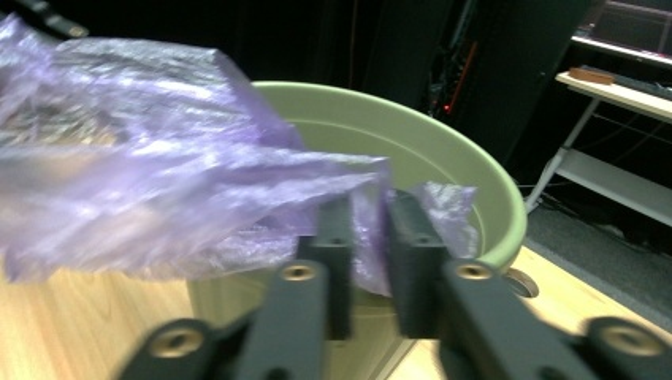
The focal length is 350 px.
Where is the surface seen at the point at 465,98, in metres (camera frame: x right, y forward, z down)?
(0.756, 2.001, -0.532)

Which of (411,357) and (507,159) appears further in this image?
(507,159)

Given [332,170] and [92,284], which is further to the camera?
[92,284]

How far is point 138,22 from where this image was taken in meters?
1.19

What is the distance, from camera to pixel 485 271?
0.215 feet

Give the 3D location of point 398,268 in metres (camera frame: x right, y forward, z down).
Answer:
(0.015, 0.079, 0.018)

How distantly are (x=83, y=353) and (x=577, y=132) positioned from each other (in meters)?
1.95

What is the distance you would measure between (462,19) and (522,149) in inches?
30.36

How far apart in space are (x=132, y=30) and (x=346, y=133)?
4.095 ft

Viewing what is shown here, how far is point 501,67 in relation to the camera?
5.640 feet

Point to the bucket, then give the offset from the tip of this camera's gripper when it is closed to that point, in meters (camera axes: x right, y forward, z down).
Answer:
[444,159], offset (0.077, 0.158, -0.031)

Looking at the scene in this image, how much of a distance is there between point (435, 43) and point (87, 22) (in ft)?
4.28

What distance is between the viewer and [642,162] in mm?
1648

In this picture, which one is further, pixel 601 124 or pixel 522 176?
pixel 522 176

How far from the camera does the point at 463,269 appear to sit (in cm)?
6.6

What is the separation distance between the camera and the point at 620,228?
6.036 ft

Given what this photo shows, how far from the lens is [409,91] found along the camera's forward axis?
161.8 cm

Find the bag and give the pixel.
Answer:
(160, 190)

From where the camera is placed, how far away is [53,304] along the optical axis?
295mm
